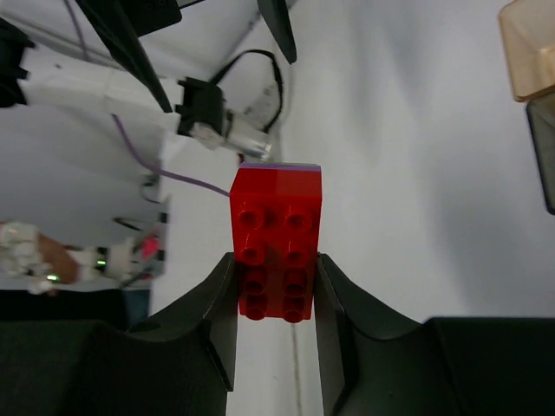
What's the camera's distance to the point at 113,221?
Maybe 182.7 centimeters.
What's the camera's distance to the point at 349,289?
Maybe 10.0 centimeters.
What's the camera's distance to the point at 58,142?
Maybe 118.5 centimeters.
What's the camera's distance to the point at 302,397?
Maybe 42.2 centimeters.
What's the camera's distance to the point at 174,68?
Maybe 90.7 centimeters.
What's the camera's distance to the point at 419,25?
Maybe 38.9 centimeters.
